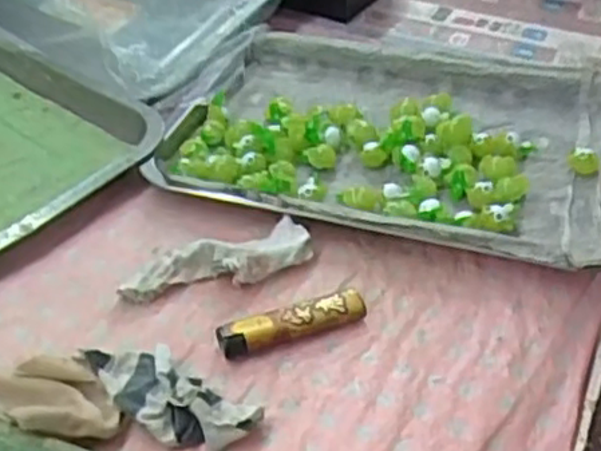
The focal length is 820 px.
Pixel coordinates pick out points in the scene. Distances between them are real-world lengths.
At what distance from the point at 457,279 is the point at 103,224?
0.214 m

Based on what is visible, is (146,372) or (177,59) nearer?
(146,372)

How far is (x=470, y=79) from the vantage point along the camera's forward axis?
1.946 feet

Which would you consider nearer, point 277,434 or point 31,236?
point 277,434

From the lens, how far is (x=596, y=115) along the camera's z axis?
1.889 ft

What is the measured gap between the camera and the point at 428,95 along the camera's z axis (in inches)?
22.70

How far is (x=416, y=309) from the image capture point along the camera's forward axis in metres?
0.449

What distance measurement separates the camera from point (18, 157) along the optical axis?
1.851ft

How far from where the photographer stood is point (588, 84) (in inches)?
22.75

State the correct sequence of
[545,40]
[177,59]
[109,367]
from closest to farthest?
[109,367] → [177,59] → [545,40]

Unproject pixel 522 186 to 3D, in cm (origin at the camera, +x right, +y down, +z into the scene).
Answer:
(13.8, -2.4, 50.5)

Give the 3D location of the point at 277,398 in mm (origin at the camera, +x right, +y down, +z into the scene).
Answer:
(-11, 87, 412)

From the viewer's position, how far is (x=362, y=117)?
0.557m

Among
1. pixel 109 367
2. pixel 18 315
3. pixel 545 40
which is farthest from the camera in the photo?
pixel 545 40

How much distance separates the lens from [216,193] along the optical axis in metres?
0.509

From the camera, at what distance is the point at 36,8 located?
2.235 feet

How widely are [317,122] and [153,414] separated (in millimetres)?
242

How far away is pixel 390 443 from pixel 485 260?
13.3 cm

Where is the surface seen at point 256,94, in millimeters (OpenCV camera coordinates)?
(-33, -98, 610)

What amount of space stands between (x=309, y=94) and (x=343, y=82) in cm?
2.6

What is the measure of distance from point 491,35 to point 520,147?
0.560 feet

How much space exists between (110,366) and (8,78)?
315 mm

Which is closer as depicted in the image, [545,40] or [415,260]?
[415,260]
